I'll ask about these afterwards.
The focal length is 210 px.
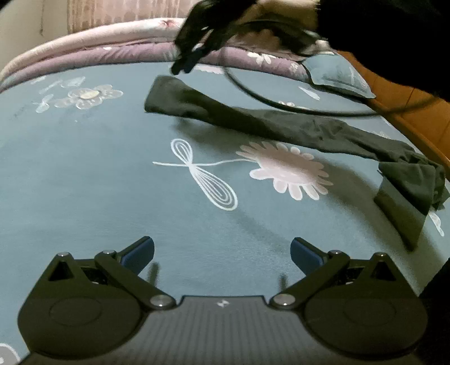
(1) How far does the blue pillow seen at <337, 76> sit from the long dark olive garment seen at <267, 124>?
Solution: about 78.0cm
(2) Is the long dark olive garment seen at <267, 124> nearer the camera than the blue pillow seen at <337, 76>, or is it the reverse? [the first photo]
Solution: the long dark olive garment
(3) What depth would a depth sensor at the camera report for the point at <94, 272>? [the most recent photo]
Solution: about 7.9cm
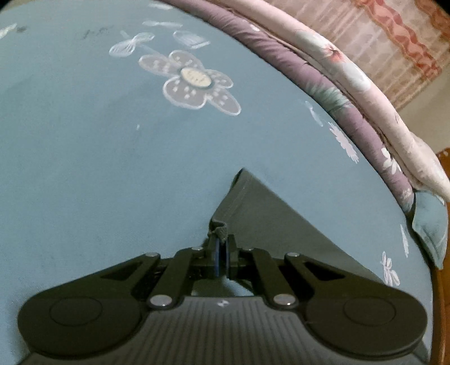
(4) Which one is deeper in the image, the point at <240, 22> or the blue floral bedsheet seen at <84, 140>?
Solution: the point at <240, 22>
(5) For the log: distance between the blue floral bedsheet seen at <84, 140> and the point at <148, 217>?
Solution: about 8.9cm
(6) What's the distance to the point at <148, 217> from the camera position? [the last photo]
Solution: about 14.6cm
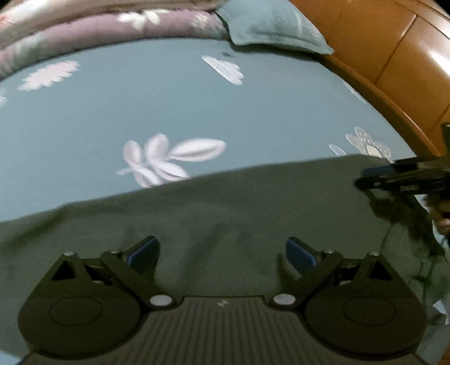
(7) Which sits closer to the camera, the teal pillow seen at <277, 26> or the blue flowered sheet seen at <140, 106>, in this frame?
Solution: the blue flowered sheet
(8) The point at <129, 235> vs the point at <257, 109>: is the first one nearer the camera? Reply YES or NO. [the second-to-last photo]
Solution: YES
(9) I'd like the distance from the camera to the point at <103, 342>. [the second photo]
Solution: about 3.7cm
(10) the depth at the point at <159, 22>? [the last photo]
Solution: about 42.3cm
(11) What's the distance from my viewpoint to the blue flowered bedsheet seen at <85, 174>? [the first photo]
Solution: about 21.1cm
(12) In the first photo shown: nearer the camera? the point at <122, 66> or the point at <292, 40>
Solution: the point at <292, 40>
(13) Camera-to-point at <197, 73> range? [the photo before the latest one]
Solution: about 29.7cm
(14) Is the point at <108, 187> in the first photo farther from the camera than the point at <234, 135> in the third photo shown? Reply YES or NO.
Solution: NO
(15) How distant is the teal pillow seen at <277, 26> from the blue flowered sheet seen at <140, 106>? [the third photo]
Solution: about 51.5cm
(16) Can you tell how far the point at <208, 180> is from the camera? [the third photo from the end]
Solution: about 24.0cm
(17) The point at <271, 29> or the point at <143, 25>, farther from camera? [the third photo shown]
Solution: the point at <271, 29>
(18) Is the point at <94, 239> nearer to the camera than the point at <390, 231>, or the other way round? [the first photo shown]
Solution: the point at <94, 239>
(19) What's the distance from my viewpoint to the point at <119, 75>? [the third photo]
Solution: about 30.0cm
